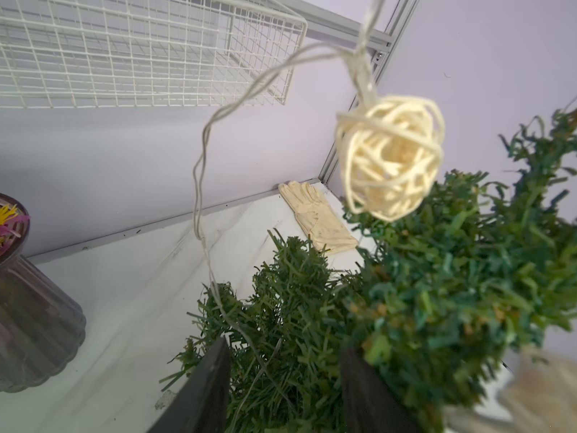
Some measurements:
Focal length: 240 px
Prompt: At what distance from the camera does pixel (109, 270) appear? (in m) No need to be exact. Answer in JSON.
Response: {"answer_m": 0.41}

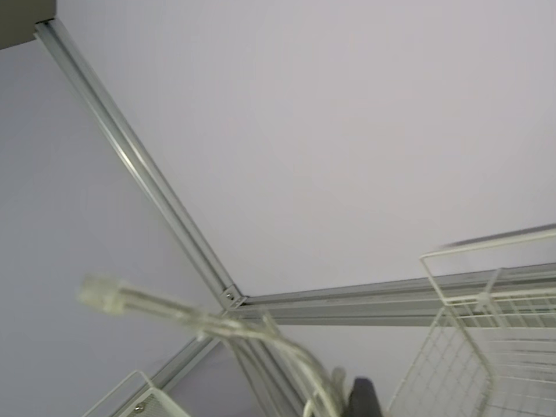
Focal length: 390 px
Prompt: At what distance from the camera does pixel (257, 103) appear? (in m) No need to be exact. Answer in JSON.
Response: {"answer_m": 0.41}

